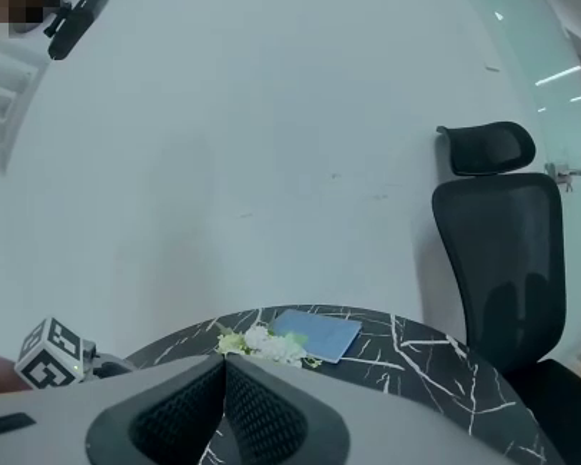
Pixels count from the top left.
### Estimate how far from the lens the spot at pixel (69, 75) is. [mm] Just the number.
496

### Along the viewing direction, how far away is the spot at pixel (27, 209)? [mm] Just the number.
544

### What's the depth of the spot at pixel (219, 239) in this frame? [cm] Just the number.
64

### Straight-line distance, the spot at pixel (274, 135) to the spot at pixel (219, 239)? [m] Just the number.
0.35

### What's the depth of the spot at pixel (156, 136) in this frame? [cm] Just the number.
58

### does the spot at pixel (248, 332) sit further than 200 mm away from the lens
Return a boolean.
true

